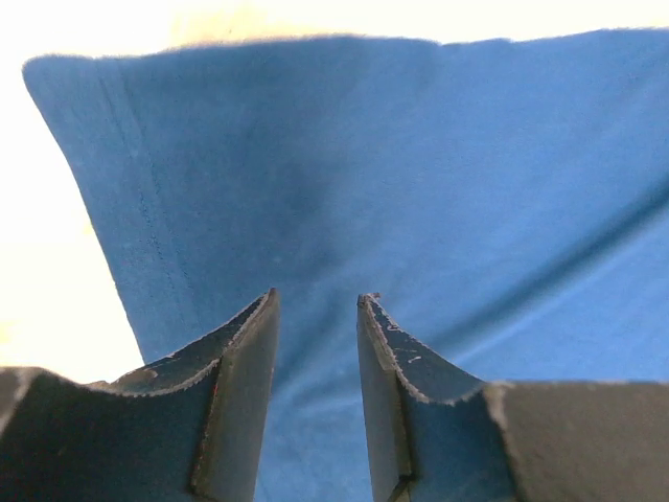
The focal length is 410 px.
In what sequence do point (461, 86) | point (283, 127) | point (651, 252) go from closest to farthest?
point (283, 127)
point (461, 86)
point (651, 252)

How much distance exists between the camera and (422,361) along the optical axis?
8.6 cm

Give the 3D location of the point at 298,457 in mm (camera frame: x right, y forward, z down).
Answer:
(-18, 216, 108)

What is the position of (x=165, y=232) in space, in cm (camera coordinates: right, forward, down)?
(-6.6, 16.0, -0.8)

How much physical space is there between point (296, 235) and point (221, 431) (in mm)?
111

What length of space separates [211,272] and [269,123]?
0.065m

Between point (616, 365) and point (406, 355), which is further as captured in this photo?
point (616, 365)

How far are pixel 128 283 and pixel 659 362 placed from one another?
39.3cm

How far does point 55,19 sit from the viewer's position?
0.424ft

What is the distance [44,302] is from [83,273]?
0.017 m

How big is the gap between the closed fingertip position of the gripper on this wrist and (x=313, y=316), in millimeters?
48

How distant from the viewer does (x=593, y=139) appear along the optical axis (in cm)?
23.3

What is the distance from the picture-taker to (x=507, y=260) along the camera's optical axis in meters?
0.233

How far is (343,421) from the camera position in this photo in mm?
220

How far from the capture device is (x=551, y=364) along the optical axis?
276 millimetres

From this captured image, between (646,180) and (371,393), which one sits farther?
(646,180)

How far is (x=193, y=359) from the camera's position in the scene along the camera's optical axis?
0.085 meters

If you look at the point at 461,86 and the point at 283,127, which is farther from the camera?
the point at 461,86

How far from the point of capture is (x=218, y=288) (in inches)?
6.82

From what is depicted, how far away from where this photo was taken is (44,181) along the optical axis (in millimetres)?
140

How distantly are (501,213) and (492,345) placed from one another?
8.2cm

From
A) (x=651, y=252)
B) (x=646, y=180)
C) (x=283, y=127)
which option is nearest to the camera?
(x=283, y=127)

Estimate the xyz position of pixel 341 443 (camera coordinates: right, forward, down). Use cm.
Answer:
(0.5, 22.4, 10.5)

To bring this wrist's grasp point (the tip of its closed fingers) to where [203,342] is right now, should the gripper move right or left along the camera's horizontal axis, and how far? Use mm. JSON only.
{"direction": "left", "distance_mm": 25}

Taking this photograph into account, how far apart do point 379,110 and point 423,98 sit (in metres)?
0.023

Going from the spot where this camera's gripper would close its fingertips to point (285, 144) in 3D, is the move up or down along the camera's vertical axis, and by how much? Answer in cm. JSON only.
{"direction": "up", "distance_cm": 6.2}

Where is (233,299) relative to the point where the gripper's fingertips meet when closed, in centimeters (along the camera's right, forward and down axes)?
(-3.7, 2.8, 0.2)
